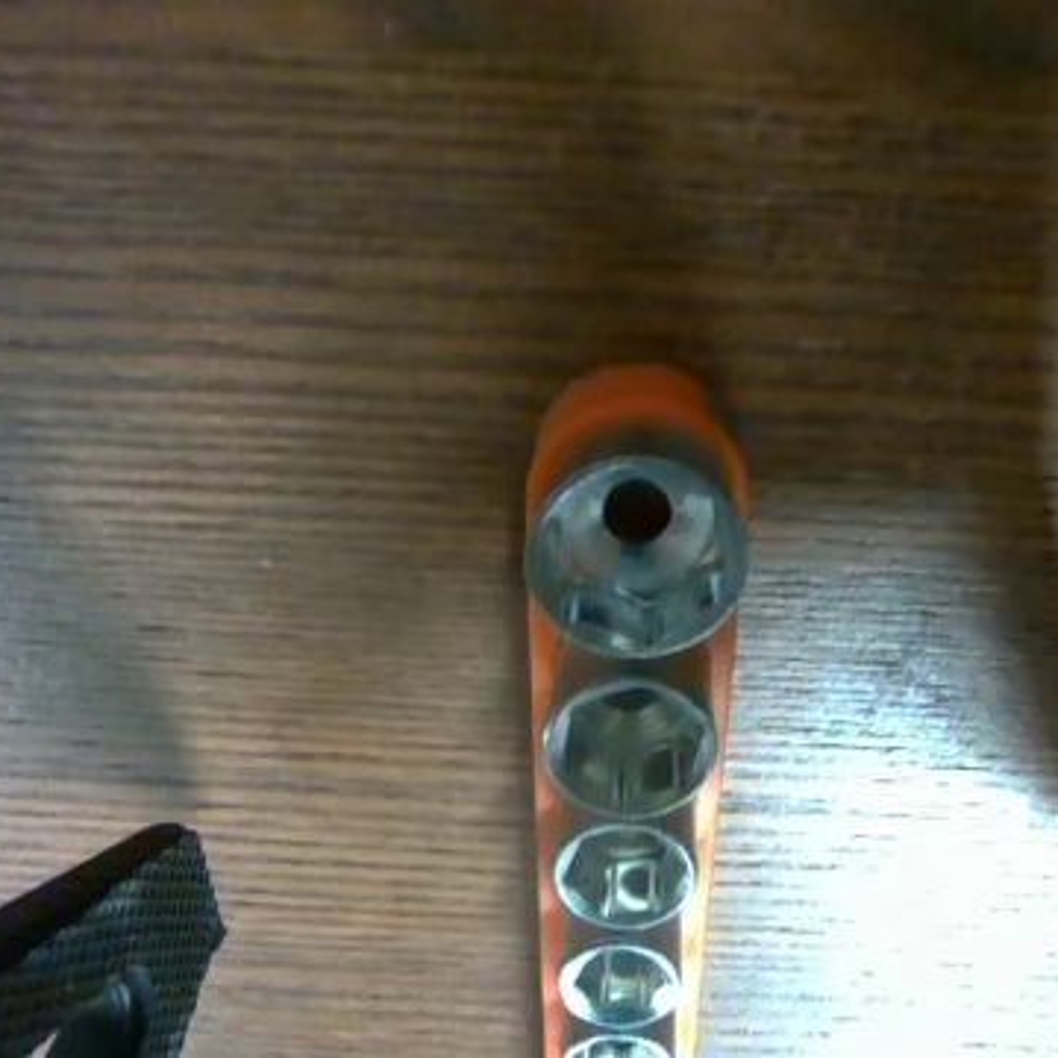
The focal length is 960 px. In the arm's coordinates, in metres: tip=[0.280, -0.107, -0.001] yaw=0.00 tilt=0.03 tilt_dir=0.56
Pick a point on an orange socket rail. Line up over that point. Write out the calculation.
Orange socket rail: at (548, 841)
Spot straight below the gripper: (656, 875)
Gap right in the picture ≈ -0.010 m
Gap up in the picture ≈ 0.009 m
Picture right, in the arm's axes = (cos(yaw), sin(yaw)) = (cos(0.00), sin(0.00)) = (1.000, 0.000)
Picture up, in the arm's axes = (-sin(yaw), cos(yaw)) = (0.000, 1.000)
Move = gap right × picture right + gap up × picture up = -0.010 × (1.000, 0.000) + 0.009 × (0.000, 1.000) = (-0.010, 0.009) m
Target = tip + move = (0.280, -0.107) + (-0.010, 0.009) = (0.270, -0.098) m
Length of the move = √((-0.010)² + 0.009²) = 0.013 m
Lined up to begin with (within 0.02 m)? 0.013 < 0.02, so yes
